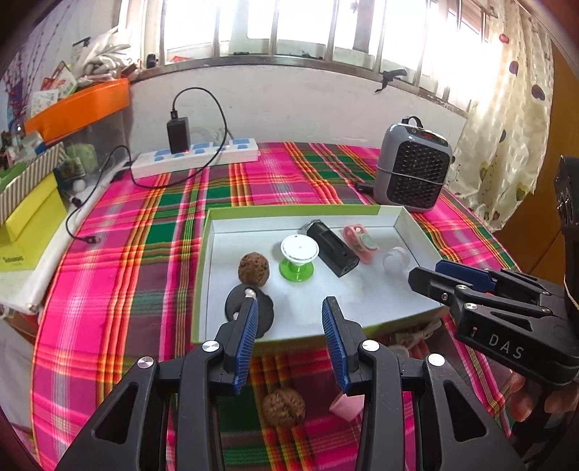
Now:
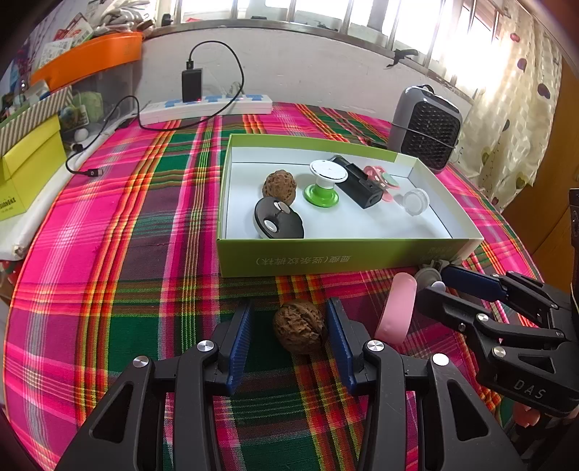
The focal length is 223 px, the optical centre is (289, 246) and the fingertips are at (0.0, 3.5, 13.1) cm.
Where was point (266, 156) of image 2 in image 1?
[246, 226]
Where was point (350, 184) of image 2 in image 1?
[326, 252]
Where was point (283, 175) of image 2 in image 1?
[253, 261]
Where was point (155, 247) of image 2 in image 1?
[150, 327]
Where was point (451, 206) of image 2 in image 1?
[434, 260]
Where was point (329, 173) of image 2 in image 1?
[299, 253]
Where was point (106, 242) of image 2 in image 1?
[109, 318]
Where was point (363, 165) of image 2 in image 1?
[342, 225]
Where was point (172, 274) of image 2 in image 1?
[165, 354]
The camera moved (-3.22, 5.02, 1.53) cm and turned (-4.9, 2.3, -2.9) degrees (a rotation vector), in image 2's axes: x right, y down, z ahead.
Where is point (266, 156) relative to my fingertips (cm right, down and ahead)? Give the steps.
Same point in image 1: (246, 226)
Lens distortion: too large to triangulate
Depth ~ 22.4 cm
Right of the camera ~ -2.4 cm
Down from the camera ~ -9.6 cm
Offset = (right, down, depth) - fingertips = (-2.4, -9.6, 22.4) - (0.0, 3.5, 13.1) = (-2.4, -13.1, 9.3) cm
Is that point where the fingertips would close? no
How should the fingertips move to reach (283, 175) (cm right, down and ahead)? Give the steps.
Same point in image 1: (253, 261)
Lens distortion: small
Without the rotation = (253, 261) rotated by (4.9, -2.3, 2.9) degrees = (244, 240)
Shift in y = 240 - 175 = 65 px
Pixels from centre = 240 - 246 = -6 px
Depth = (focal length * move down - pixels from centre * move ahead) / shift = (223 * 5.02 - (-6) * 1.53) / 65 = (1119.46 - (-9.18)) / 65 = 1128.64 / 65 = 17.4 cm
Right of the camera ~ -0.5 cm
Down from the camera ~ -5.7 cm
Offset = (right, down, depth) - fingertips = (-0.5, -5.7, 17.4) - (0.0, 3.5, 13.1) = (-0.5, -9.2, 4.3) cm
Is that point where the fingertips would close? no
